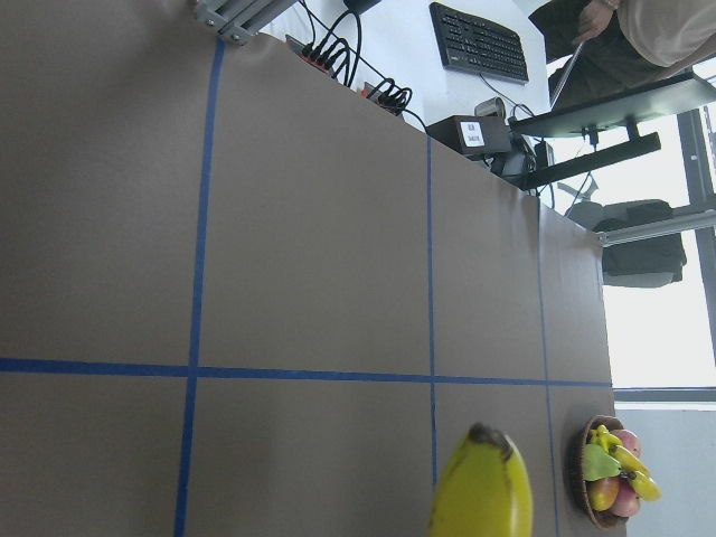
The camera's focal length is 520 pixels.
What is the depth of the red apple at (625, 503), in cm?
109.6
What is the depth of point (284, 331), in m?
0.583
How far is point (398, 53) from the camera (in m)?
1.022
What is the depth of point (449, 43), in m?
1.158
